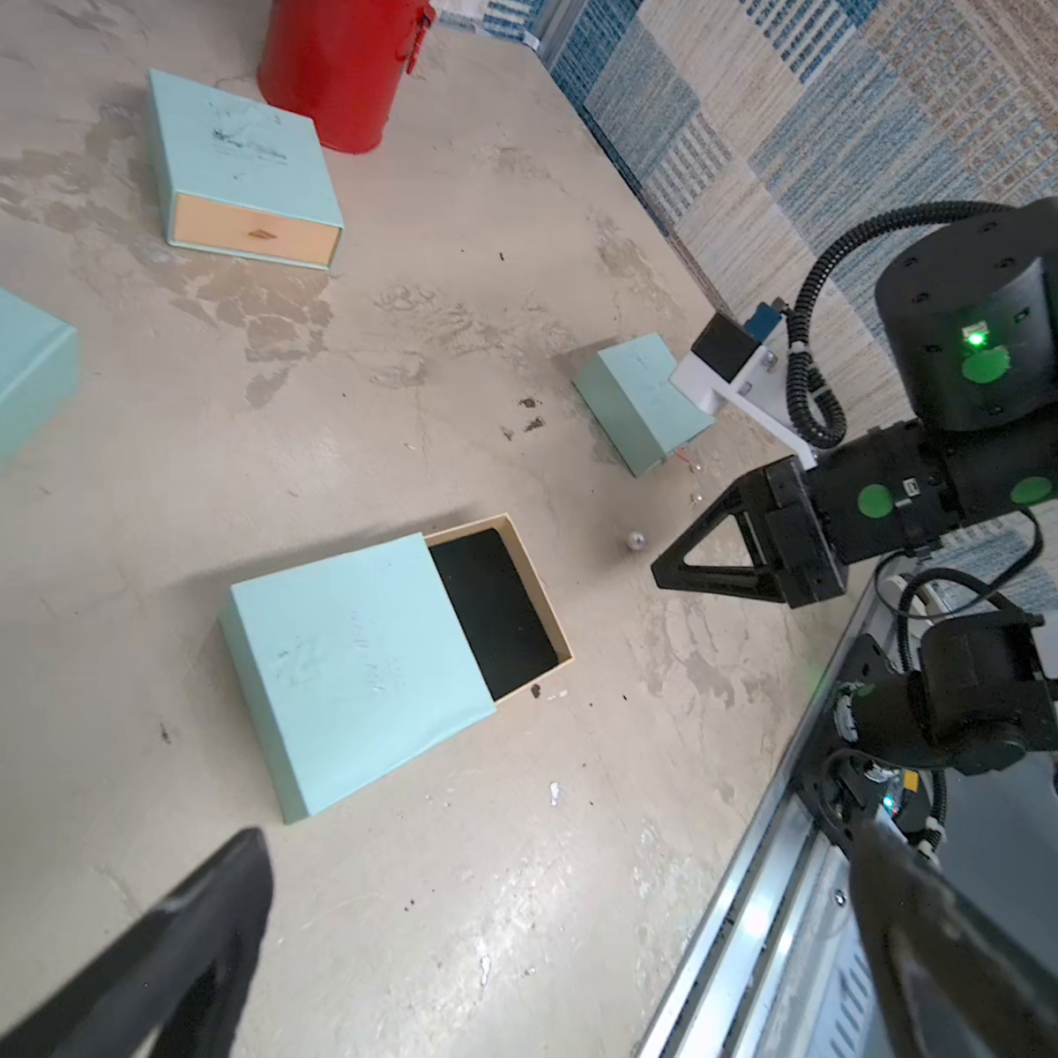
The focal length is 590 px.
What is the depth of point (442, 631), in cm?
27.4
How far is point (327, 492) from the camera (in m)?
0.316
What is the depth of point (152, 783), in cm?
22.4
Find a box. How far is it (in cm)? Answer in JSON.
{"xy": [236, 156], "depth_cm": 33.7}
